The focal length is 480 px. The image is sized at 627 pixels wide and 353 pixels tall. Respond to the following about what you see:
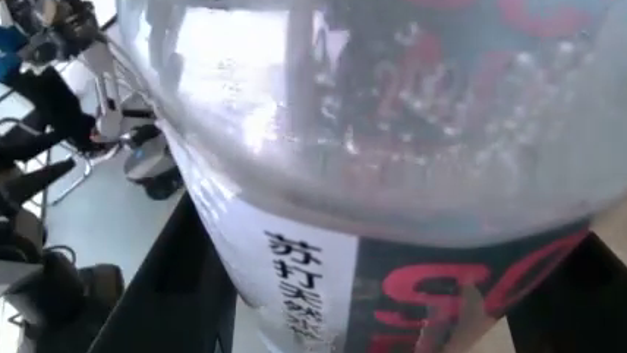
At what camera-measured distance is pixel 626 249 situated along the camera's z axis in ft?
1.35

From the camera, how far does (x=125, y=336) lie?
2.89 inches

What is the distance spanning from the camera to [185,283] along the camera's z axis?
0.08 meters

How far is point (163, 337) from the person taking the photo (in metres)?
0.07
